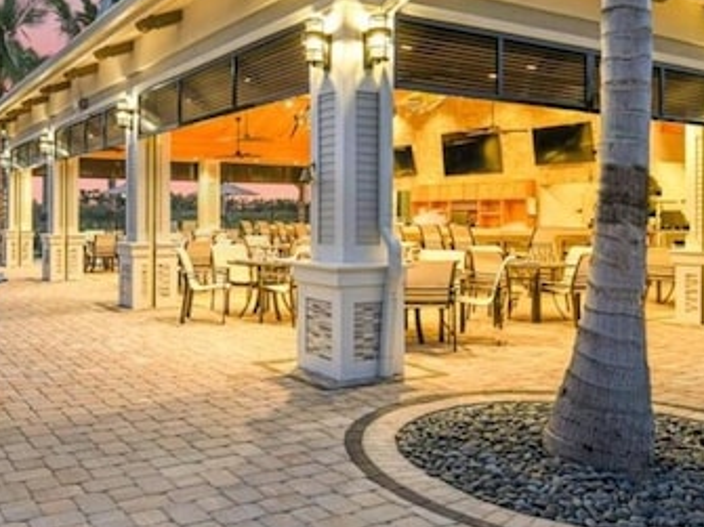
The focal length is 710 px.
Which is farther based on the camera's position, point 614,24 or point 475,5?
point 475,5

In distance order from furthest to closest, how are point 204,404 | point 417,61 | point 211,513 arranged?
point 417,61 > point 204,404 > point 211,513

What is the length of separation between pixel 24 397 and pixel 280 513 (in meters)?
2.88

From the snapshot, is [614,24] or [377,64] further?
[377,64]

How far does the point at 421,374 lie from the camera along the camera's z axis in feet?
20.8

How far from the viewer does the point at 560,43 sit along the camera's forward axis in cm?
721

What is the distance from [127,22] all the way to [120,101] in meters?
2.43

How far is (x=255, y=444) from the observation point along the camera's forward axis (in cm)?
437

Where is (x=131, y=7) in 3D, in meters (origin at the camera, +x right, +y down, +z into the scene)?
(-2.28, -2.65, 6.90)

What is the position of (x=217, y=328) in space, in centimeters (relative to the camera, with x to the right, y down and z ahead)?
(-167, 79, 867)

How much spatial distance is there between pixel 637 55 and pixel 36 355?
5.90m

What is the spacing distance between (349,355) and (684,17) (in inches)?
238

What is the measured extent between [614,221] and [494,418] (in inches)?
66.6

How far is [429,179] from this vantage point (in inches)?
636

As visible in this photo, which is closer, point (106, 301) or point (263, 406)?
point (263, 406)

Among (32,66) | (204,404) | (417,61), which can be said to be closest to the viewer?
(204,404)

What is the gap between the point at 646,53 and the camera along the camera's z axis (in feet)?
12.4

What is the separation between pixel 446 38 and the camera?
6.37 metres

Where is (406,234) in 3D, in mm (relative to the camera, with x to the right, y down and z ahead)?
(1043, -607, 14117)

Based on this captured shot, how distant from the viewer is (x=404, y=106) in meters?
14.5

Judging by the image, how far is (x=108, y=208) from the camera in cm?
2440

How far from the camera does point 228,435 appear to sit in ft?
14.8

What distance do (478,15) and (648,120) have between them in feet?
10.1
